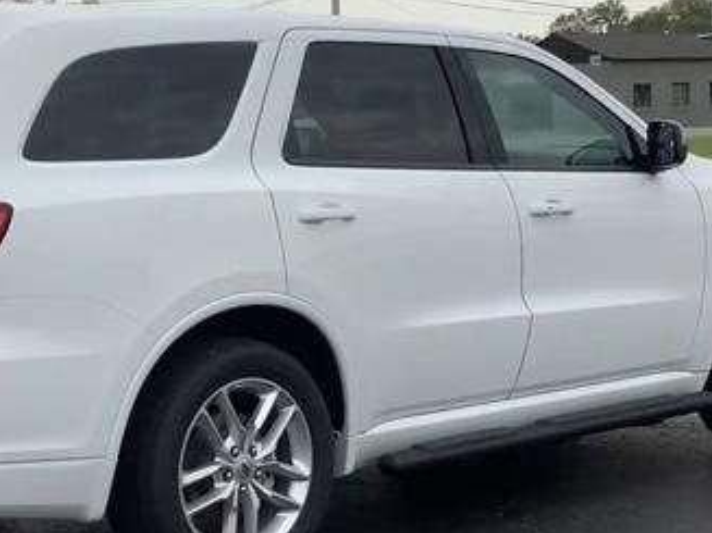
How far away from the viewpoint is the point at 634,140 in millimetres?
6212

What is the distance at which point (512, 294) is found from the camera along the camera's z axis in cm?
558

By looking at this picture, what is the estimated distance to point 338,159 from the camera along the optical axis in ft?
16.9

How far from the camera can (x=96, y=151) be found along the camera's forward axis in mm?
4522

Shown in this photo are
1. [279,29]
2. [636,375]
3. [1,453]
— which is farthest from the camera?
[636,375]

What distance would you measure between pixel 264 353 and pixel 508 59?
175 centimetres

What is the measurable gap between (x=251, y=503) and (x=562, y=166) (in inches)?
75.8

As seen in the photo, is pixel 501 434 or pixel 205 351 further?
pixel 501 434

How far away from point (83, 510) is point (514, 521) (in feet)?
6.40

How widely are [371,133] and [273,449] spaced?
46.2 inches

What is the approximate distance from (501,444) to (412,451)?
15.1 inches

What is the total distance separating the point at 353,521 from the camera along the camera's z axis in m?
5.75

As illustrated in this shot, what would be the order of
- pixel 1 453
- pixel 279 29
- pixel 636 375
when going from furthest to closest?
pixel 636 375 → pixel 279 29 → pixel 1 453

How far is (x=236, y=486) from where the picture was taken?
4.80 meters

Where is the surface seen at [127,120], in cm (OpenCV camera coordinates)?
(-71, -45, 466)

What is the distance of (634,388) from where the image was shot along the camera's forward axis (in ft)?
20.1

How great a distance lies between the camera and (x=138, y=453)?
14.8 feet

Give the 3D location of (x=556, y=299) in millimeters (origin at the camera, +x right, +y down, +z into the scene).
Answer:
(746, 123, 5747)

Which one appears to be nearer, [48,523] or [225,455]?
[225,455]

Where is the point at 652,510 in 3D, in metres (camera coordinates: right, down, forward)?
(1.13, 0.93, 5.88)

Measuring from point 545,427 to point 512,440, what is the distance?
232mm

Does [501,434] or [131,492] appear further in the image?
[501,434]

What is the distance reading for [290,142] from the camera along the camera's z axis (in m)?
5.02
